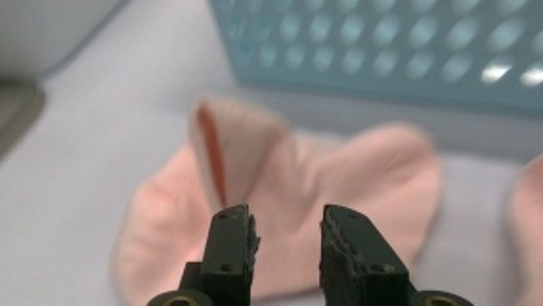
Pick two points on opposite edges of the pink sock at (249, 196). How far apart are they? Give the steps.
Actual span ≈ 13.0 cm
Edges: (128, 209), (438, 176)
Span in pixels = √((438 − 128)² + (209 − 176)²) = 312 px
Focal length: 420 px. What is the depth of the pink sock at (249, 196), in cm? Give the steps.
Distance = focal length × actual span / span in pixels = 420 × 13.0 / 312 = 17.5 cm
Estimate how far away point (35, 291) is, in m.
0.180
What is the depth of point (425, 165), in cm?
16.9
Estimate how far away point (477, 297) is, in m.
0.137
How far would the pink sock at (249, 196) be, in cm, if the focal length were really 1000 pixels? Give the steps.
Distance = focal length × actual span / span in pixels = 1000 × 13.0 / 312 = 41.7 cm
